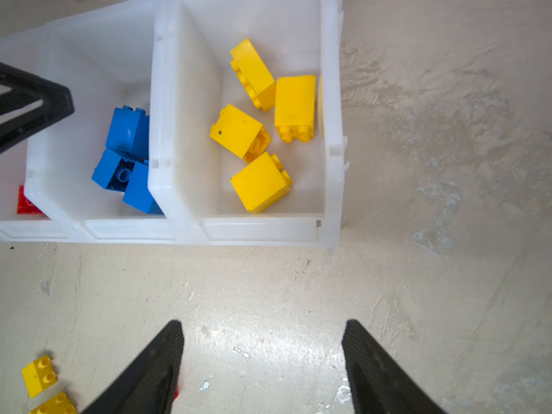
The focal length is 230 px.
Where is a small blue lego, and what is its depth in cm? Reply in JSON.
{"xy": [127, 140], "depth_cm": 22.4}
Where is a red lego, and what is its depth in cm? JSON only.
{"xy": [24, 209], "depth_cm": 26.7}
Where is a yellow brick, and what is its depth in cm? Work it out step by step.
Location: (254, 75)
Edge pixels: (242, 83), (267, 68)
Size in pixels = √((267 − 242)² + (83 − 68)²) = 29 px
Real size ≈ 2.5 cm
Distance = focal length × real size / size in pixels = 230 × 2.5 / 29 = 19.8 cm
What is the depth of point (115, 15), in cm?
18.3
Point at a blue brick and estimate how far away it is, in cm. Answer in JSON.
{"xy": [137, 197], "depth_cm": 21.7}
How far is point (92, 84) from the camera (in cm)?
23.1
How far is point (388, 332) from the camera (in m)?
0.189
